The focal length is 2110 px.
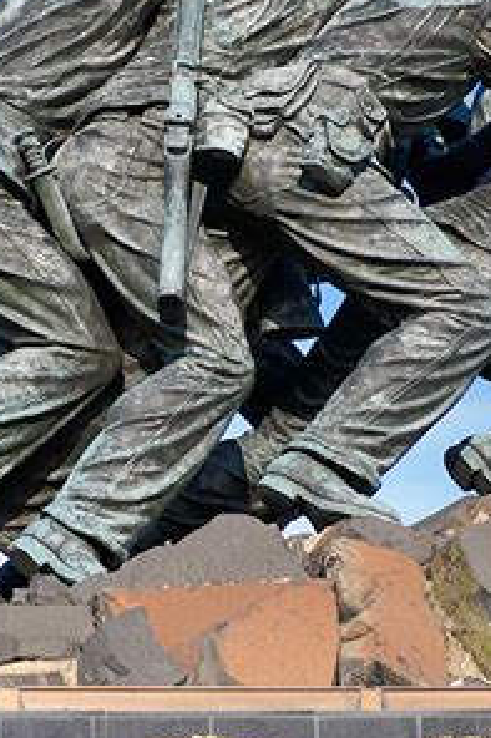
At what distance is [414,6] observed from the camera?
997cm

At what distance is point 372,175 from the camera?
9.58m

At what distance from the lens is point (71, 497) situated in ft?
29.6

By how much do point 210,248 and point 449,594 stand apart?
2.10m

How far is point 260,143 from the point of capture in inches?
374

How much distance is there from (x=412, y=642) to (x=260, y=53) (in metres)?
3.10

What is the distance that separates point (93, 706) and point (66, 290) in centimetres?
232

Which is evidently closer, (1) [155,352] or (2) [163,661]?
(2) [163,661]

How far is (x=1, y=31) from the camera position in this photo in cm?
996

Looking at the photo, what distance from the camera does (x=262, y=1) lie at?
9.95m

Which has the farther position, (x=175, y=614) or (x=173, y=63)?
(x=173, y=63)

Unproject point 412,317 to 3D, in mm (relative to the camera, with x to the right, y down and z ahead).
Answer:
(748, -229, 9471)

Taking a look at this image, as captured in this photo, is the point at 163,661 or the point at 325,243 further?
the point at 325,243

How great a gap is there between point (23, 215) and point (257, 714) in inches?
113

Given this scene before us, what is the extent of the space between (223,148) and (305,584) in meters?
2.14

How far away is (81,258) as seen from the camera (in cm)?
966

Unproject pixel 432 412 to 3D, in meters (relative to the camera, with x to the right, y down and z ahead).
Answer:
(0.83, 0.19, 9.38)

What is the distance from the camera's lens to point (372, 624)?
8224 mm

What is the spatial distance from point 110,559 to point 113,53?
2517mm

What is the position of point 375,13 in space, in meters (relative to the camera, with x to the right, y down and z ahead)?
(0.61, -1.68, 9.97)

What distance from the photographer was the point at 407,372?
9301 mm
